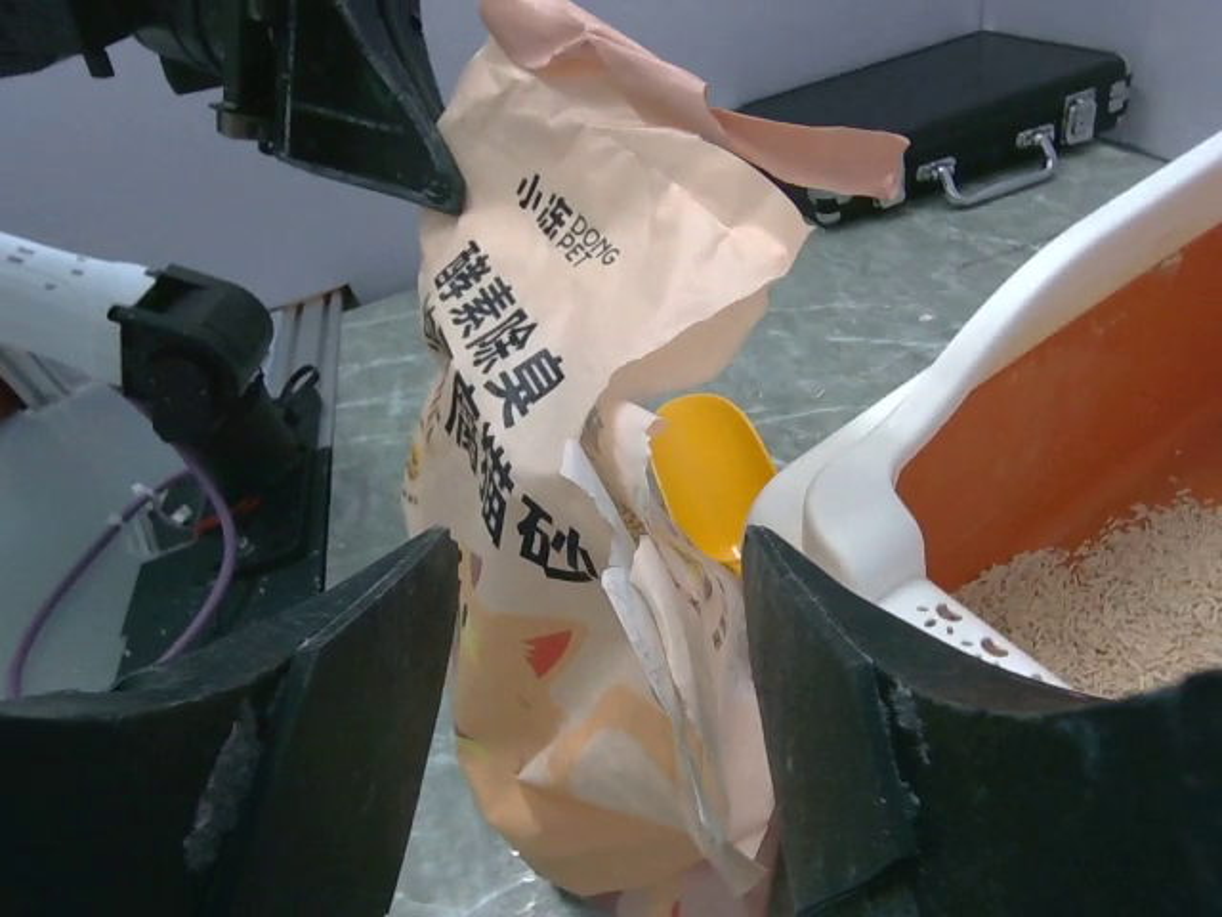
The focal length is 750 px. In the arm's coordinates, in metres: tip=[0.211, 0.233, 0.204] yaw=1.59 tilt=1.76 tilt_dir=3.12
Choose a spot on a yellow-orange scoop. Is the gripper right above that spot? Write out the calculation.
Yellow-orange scoop: at (715, 467)
Going straight down, the gripper lands at: (619, 607)
Offset right in the image ≈ 0.016 m
Offset up in the image ≈ 0.207 m
Image right, in the arm's axes = (cos(yaw), sin(yaw)) = (cos(1.59), sin(1.59)) = (-0.019, 1.000)
Image up, in the arm's axes = (-sin(yaw), cos(yaw)) = (-1.000, -0.019)
Move = offset right × image right + offset up × image up = 0.016 × (-0.019, 1.000) + 0.207 × (-1.000, -0.019) = (-0.207, 0.012) m
Target = tip + move = (0.211, 0.233) + (-0.207, 0.012) = (0.004, 0.245) m
Length of the move = √((-0.207)² + 0.012²) = 0.207 m
Lined up (within 0.02 m)? 0.207 ≥ 0.02, so no
